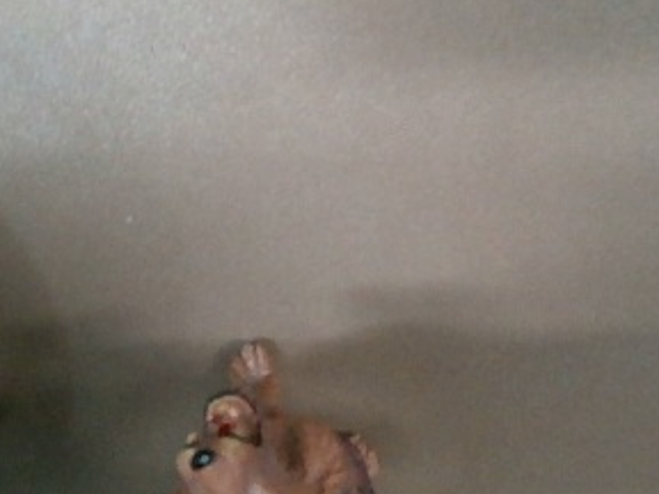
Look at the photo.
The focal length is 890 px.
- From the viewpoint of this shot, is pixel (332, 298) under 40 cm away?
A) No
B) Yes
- B)
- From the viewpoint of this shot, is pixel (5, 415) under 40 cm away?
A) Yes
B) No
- A)
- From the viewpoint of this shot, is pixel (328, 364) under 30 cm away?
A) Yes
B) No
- A)
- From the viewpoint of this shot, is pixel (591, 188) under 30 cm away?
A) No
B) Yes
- B)
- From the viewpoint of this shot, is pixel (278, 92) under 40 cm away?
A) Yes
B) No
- A)
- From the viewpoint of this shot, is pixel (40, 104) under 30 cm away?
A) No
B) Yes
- B)
